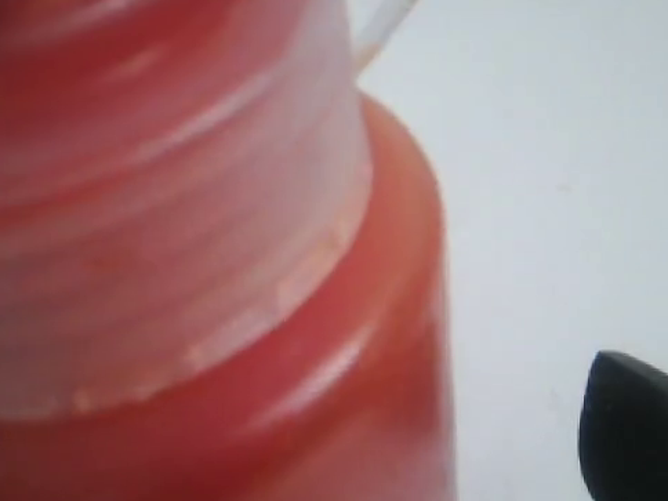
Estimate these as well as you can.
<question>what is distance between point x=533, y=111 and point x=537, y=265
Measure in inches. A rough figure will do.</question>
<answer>4 inches</answer>
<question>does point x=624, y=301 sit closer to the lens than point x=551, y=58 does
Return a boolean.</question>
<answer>True</answer>
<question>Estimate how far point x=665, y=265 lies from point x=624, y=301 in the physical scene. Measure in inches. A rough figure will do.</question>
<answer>1 inch</answer>
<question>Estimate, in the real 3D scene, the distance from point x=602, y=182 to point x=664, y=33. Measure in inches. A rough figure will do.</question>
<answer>5 inches</answer>
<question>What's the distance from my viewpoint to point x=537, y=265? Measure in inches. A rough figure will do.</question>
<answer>10 inches</answer>
